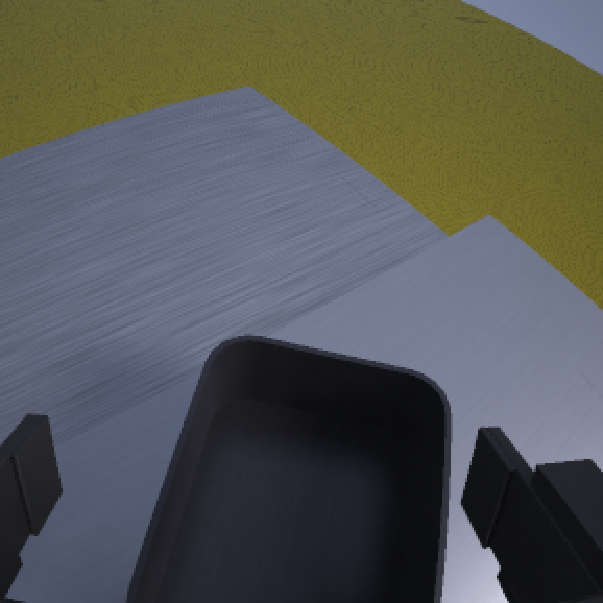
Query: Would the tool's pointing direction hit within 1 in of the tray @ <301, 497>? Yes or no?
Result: no
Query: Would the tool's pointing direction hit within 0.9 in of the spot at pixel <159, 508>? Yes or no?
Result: no
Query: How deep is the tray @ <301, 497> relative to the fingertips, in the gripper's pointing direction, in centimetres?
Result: about 6.3 cm
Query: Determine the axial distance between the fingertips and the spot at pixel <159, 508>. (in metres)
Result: about 0.020 m
